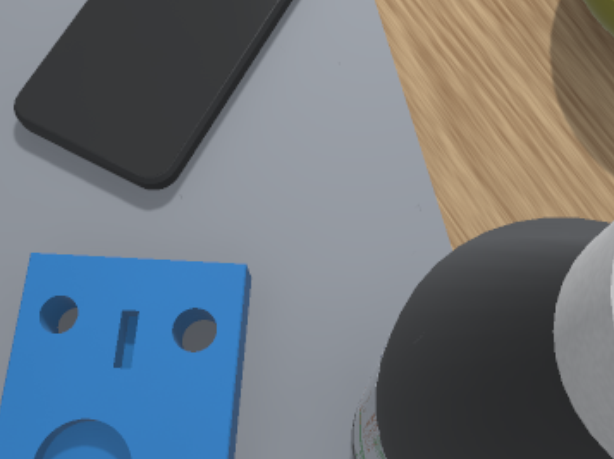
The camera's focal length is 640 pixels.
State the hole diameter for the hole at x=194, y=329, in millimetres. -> 14 millimetres
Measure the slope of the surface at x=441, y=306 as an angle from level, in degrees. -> 64 degrees
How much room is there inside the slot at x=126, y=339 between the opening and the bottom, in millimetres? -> 8 millimetres
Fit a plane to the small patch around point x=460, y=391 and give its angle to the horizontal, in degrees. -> 64 degrees
